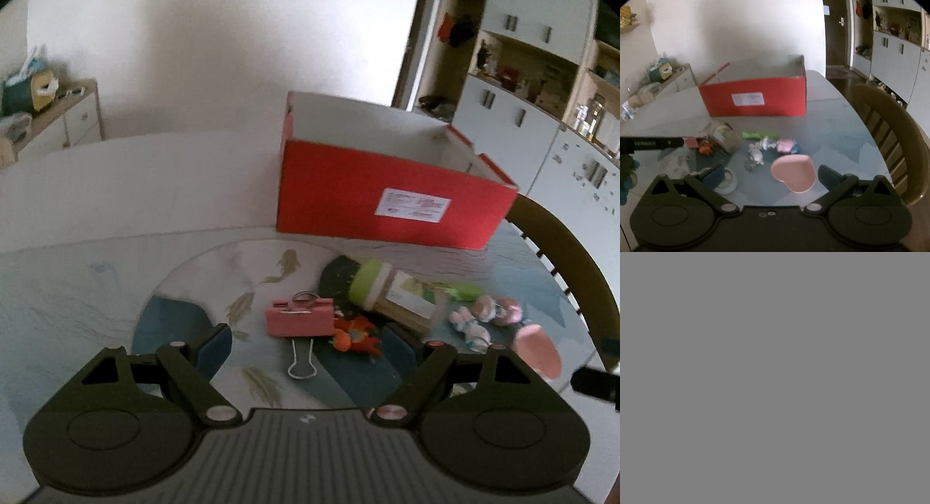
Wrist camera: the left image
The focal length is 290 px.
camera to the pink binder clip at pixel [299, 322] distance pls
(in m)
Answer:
0.200
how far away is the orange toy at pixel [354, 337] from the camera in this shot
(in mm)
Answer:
209
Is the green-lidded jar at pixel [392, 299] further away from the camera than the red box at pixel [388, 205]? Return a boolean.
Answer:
false
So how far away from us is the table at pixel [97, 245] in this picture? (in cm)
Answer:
24.5
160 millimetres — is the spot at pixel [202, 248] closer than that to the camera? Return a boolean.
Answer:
false
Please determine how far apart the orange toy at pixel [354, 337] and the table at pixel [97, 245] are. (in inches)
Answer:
10.5
